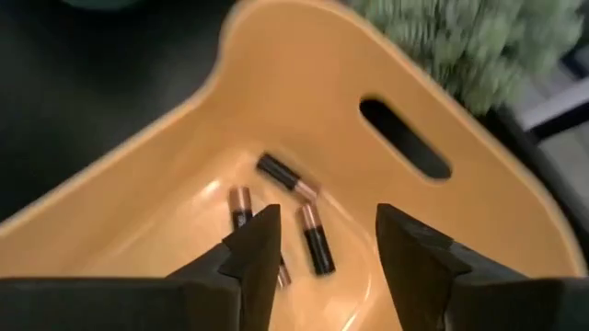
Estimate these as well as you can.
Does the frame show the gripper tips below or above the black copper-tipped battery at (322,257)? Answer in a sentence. In the frame, the gripper tips are above the black copper-tipped battery at (322,257).
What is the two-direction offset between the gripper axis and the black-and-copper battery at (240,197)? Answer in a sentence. The in-plane displacement from the gripper axis to the black-and-copper battery at (240,197) amounts to 1.9 inches to the left and 1.1 inches down.
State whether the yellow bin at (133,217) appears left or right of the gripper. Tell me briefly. From what I can see, left.
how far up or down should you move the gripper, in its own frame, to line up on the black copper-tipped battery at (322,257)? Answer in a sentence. The gripper's vertical error to the black copper-tipped battery at (322,257), expressed in its own frame, is 2.6 inches down.
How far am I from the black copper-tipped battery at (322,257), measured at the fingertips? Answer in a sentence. The fingertips are 3.5 inches from the black copper-tipped battery at (322,257).
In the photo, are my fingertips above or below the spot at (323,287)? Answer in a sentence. The fingertips appear above the spot at (323,287) in the photo.
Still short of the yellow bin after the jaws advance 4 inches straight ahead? no
